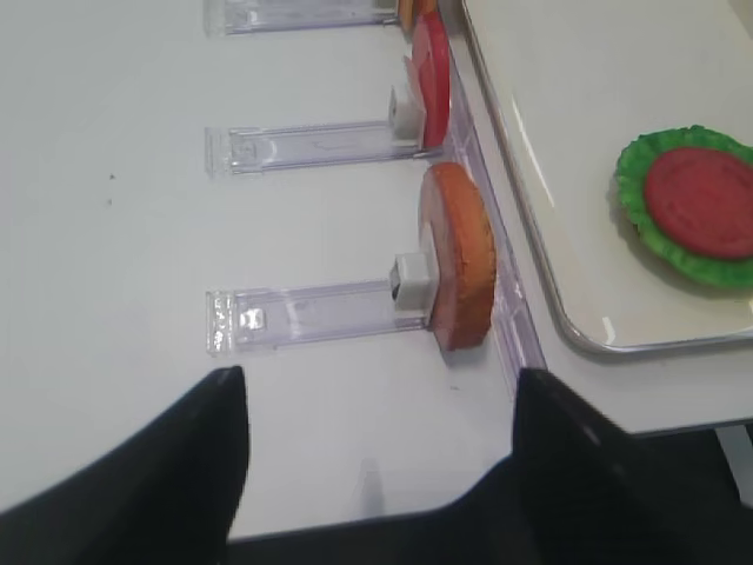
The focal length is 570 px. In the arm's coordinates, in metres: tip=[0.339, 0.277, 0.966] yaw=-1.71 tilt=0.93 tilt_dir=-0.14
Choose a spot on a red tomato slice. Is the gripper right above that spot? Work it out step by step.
Red tomato slice: pixel (699, 188)
Spot straight below the gripper: (376, 519)
Offset right in the picture ≈ 0.201 m
Offset up in the picture ≈ 0.183 m
Picture right, in the arm's axes = (cos(yaw), sin(yaw)) = (cos(-1.71), sin(-1.71)) = (-0.139, -0.990)
Picture up, in the arm's axes = (-sin(yaw), cos(yaw)) = (0.990, -0.139)
Move = offset right × picture right + offset up × picture up = 0.201 × (-0.139, -0.990) + 0.183 × (0.990, -0.139) = (0.153, -0.224) m
Goal = tip + move = (0.339, 0.277) + (0.153, -0.224) = (0.492, 0.053) m
Distance to move = √(0.153² + (-0.224)²) = 0.271 m
Lined up (within 0.02 m)? 0.271 ≥ 0.02, so no
